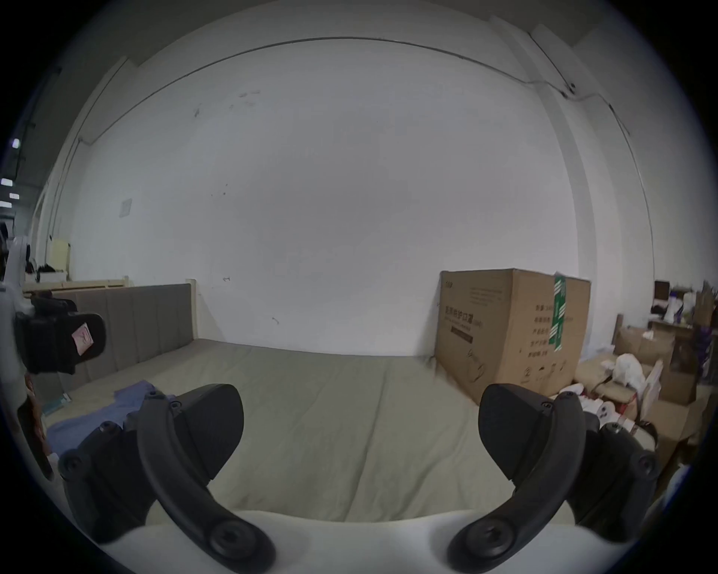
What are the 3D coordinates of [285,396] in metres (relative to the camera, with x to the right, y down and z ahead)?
(-0.260, 0.385, 0.658)

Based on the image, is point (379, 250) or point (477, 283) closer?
point (477, 283)

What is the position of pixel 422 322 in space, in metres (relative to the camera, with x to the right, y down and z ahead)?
(0.362, 0.202, 1.177)

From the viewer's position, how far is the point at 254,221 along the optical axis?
44.03 inches

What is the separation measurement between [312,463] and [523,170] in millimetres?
1973

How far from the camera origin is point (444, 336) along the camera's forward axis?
105.5cm

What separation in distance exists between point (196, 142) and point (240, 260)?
3.661ft

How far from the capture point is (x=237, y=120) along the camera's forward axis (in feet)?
3.495

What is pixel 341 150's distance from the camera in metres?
1.106

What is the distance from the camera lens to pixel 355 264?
1.151m

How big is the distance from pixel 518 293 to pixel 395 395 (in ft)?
1.841

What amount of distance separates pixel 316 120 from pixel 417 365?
62.68 inches

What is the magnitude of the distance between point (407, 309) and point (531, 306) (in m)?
0.690

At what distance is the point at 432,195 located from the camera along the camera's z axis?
1.130 metres

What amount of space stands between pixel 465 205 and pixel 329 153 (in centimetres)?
88.0

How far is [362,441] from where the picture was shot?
18.50 inches

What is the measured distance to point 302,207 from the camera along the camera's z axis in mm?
1124

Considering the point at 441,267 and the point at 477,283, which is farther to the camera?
the point at 441,267

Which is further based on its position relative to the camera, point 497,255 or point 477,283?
point 497,255

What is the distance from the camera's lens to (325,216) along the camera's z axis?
113.1 centimetres

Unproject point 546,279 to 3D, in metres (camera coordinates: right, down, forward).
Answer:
(0.649, -0.028, 0.547)
